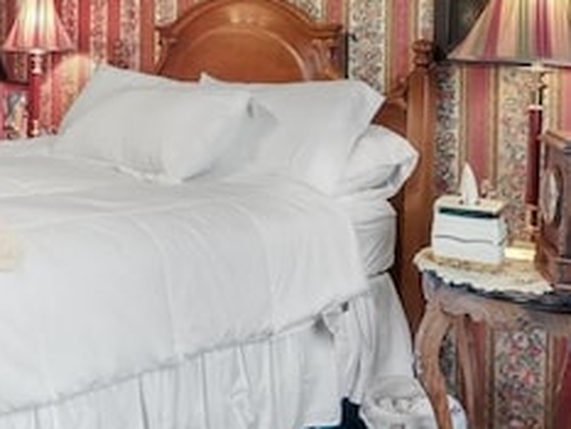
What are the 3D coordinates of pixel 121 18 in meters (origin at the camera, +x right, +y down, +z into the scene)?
(-0.81, -0.98, 3.90)

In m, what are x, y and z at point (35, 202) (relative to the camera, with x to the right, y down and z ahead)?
(-0.67, -0.03, 2.11)

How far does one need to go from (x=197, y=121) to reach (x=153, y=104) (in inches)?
10.2

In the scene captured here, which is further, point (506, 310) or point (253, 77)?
point (253, 77)

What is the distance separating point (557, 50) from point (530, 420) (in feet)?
3.85

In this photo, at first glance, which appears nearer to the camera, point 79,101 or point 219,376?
point 219,376

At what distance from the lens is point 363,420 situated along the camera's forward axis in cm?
265

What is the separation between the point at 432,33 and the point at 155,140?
998 millimetres

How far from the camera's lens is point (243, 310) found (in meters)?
2.14

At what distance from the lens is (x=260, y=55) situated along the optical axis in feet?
10.6

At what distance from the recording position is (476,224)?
2239 millimetres

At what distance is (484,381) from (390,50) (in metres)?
1.13

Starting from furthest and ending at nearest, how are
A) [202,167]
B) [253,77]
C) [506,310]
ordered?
1. [253,77]
2. [202,167]
3. [506,310]

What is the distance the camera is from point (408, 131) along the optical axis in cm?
281

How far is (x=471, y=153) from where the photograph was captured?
2.81 meters

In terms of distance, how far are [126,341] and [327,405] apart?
2.89 feet

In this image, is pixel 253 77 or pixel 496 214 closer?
pixel 496 214

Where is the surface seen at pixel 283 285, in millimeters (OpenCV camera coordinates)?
(-19, 184, 2258)

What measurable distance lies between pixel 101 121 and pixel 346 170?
0.94 metres

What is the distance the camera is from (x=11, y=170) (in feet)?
8.42

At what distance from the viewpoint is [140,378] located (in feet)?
6.37

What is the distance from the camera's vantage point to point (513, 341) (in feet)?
9.21

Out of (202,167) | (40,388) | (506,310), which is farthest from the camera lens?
(202,167)
